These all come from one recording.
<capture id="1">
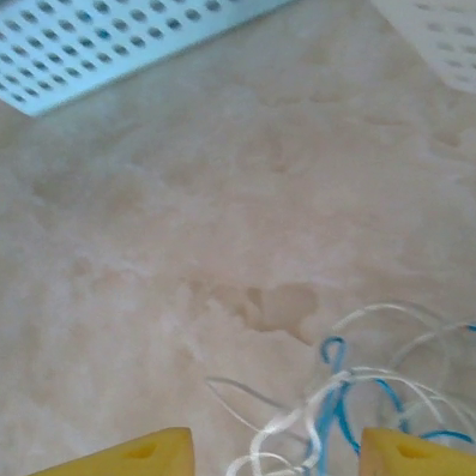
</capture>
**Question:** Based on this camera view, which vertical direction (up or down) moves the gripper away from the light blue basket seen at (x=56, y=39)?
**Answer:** Down

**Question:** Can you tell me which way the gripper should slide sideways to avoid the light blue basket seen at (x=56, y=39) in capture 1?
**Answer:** Right

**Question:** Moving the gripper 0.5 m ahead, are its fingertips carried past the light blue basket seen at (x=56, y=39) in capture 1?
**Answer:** Yes

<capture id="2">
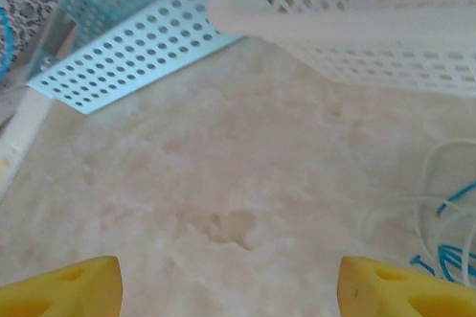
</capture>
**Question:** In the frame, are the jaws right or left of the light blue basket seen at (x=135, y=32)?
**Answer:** Right

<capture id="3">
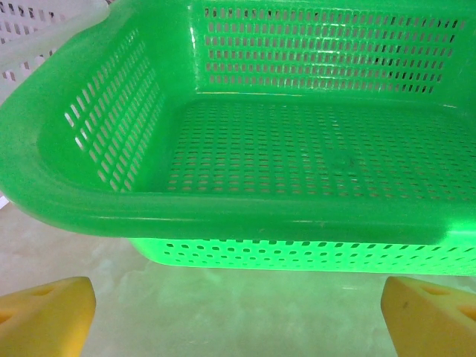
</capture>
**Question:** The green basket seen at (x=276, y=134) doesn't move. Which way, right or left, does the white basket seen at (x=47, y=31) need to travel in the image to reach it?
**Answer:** Right

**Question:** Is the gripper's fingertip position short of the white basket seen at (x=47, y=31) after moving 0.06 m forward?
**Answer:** Yes

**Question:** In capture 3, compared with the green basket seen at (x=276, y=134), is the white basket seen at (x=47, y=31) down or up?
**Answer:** Up

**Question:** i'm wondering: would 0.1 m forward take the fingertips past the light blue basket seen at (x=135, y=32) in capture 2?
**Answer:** No

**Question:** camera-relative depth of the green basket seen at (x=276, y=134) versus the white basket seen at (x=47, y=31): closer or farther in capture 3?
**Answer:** Farther

